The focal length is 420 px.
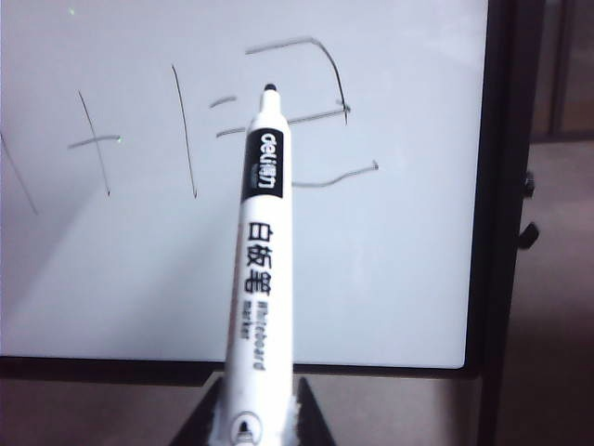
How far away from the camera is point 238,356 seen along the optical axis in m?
0.089

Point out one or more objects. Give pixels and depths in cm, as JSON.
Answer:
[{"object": "marker pen", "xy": [259, 251], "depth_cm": 10.4}]

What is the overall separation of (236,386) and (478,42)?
34.3 cm

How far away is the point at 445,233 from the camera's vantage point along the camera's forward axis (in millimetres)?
419

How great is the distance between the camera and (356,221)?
1.398ft

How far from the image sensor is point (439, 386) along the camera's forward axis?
52.60 inches

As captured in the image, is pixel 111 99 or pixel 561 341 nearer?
pixel 111 99

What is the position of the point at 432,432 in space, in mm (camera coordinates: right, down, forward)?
(370, 597, 1203)

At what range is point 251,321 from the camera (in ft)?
0.306

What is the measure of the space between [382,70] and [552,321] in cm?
146.9

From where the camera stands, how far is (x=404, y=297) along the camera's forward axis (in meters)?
0.461

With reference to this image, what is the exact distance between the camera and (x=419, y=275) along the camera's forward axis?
44.5 cm

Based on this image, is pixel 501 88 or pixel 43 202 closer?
pixel 501 88

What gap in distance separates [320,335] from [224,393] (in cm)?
42.9

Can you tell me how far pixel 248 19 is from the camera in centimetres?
35.4

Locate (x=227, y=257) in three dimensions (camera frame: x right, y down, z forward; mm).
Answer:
(-83, 40, 470)

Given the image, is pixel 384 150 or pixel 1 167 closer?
pixel 384 150

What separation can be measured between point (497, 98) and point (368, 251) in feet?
0.606
